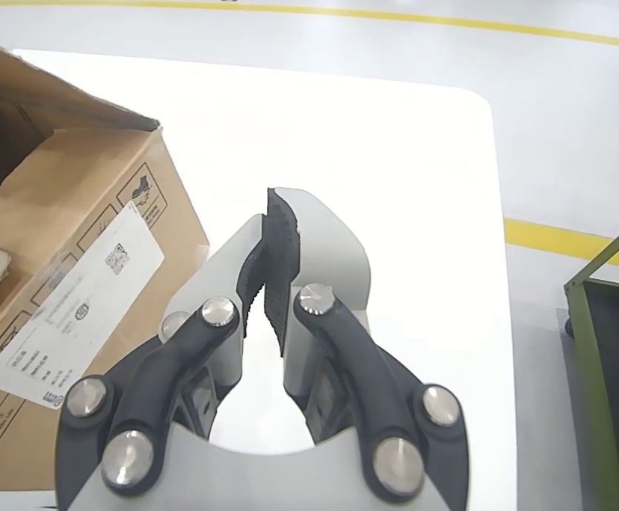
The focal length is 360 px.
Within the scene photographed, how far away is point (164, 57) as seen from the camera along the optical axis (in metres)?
1.71

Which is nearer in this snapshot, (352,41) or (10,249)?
(10,249)

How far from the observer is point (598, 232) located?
1122 millimetres

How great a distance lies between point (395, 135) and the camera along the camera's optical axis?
0.48 metres

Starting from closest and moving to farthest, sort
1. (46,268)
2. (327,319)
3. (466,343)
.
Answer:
(327,319) → (46,268) → (466,343)

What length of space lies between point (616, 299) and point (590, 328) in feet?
0.45

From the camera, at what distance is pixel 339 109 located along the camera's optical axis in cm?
51.1

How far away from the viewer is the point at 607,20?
1878 millimetres

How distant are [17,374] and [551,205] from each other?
4.521 ft

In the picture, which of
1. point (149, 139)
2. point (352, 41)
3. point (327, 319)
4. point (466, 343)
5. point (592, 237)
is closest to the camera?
point (327, 319)

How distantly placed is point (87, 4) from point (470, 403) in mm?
3074

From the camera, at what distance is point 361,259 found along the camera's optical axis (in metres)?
0.10

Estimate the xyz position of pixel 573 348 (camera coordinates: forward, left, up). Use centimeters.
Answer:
(93.5, -64.1, -22.9)

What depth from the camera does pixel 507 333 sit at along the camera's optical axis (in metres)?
0.34

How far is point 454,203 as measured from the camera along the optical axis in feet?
1.38

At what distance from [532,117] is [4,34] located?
10.104 ft

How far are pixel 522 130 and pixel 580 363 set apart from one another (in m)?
0.92

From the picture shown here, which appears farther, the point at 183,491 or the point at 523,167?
the point at 523,167

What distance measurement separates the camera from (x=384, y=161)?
45.6 centimetres

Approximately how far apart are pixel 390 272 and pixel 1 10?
11.424ft

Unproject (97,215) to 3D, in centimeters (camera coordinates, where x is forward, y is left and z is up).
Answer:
(20.8, 13.2, 2.4)

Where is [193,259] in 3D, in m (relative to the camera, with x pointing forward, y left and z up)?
(0.337, 0.113, -0.005)

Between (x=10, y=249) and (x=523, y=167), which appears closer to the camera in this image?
(x=10, y=249)
